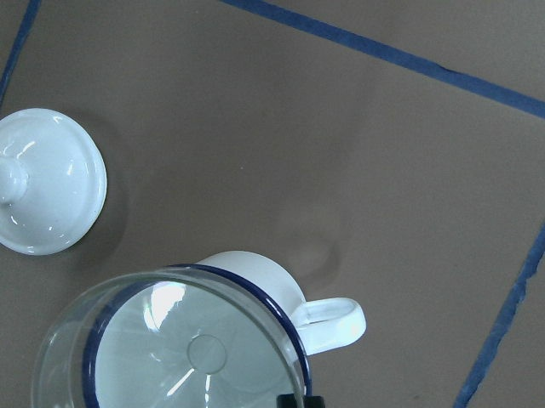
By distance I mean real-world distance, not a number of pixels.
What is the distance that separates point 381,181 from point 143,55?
18.8 cm

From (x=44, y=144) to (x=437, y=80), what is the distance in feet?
0.878

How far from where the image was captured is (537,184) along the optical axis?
0.243 metres

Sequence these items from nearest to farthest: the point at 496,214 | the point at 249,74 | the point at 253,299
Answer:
the point at 253,299
the point at 496,214
the point at 249,74

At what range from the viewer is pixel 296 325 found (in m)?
0.222

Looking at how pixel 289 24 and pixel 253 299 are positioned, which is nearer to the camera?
pixel 253 299

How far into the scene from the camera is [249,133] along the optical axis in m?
0.271

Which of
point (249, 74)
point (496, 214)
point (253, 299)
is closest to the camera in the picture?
point (253, 299)

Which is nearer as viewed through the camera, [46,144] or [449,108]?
[449,108]

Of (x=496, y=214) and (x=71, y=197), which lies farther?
(x=71, y=197)

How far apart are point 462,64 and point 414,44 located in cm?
3.3

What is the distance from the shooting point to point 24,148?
275 millimetres

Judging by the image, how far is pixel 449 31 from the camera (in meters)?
0.249

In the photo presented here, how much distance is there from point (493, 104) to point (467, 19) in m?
0.056

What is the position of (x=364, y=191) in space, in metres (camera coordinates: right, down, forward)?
(0.061, -0.009, 0.260)

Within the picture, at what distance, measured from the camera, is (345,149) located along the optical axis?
26.1 cm

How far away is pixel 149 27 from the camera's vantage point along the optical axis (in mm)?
280

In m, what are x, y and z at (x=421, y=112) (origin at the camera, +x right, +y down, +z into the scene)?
(0.096, -0.060, 0.253)

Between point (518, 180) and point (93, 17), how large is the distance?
31.1 cm

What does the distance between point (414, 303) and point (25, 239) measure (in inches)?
10.67

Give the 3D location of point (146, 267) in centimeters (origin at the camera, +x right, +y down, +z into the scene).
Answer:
(-9.1, 4.5, 28.5)

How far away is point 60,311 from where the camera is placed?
0.971 ft

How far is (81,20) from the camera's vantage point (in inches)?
11.35
